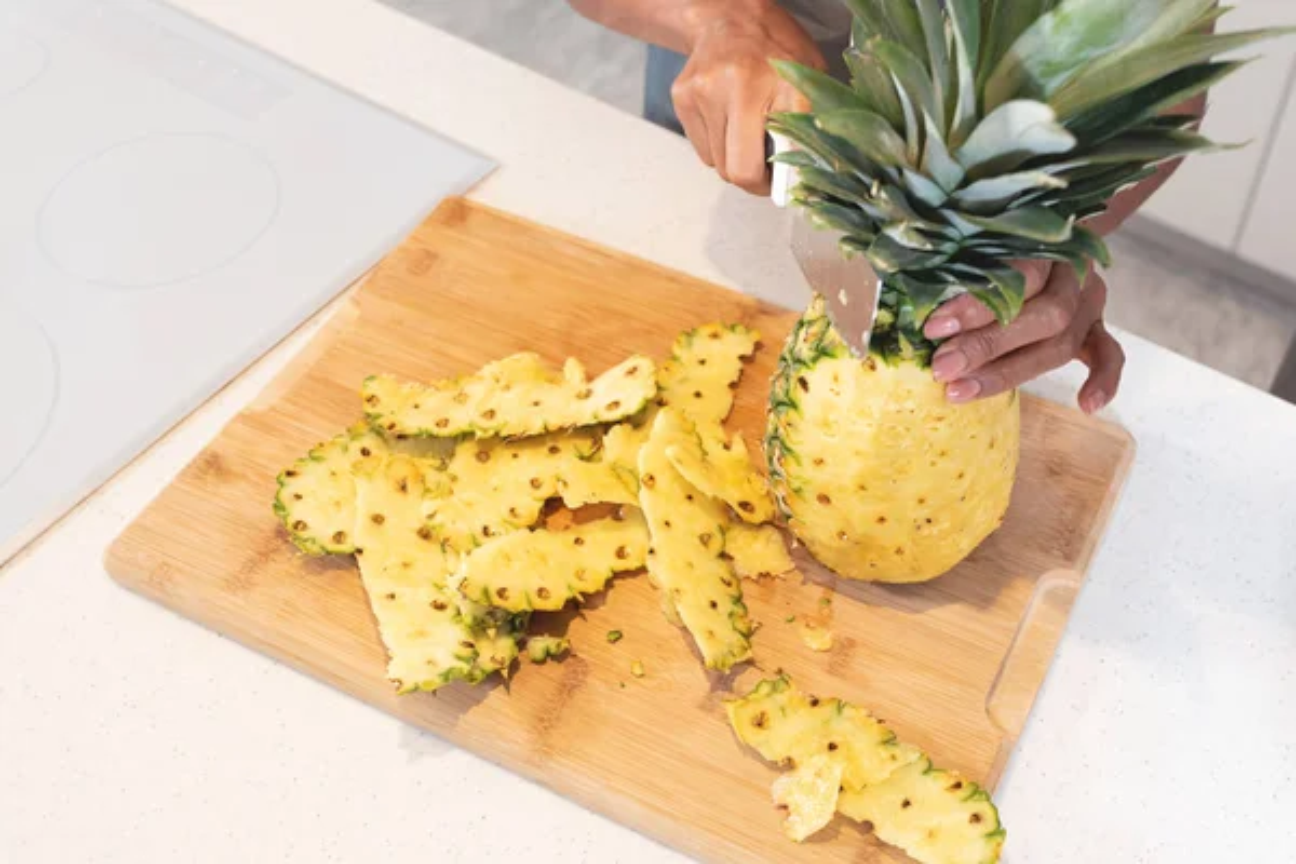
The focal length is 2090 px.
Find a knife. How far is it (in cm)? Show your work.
Location: (828, 264)
Edge pixels: (767, 137), (867, 355)
Apparent span = √((867 − 767)² + (355 − 137)²) = 240 px
Physical span ≈ 10.9 cm
Depth = focal length × physical span / apparent span = 2090 × 10.9 / 240 = 94.9 cm
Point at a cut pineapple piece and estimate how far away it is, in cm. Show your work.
Location: (510, 398)
Edge pixels: (366, 411), (655, 387)
Apparent span = √((655 − 366)² + (411 − 387)²) = 290 px
Physical span ≈ 14.8 cm
Depth = focal length × physical span / apparent span = 2090 × 14.8 / 290 = 106.7 cm
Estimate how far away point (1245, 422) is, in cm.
112.5
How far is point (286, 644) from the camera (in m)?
1.02
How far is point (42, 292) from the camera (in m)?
1.18
